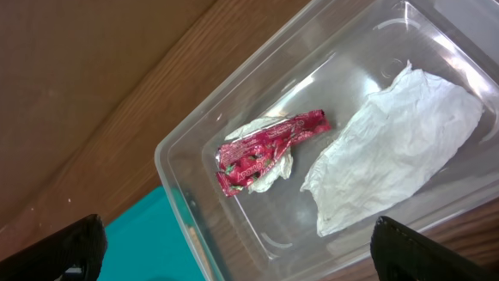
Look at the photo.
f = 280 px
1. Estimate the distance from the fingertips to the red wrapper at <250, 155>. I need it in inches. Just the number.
8.7
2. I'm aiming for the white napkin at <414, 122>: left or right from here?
right
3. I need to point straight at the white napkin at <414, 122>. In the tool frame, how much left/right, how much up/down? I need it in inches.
right 6.6 and down 1.3
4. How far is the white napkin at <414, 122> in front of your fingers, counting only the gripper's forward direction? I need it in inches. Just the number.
6.7
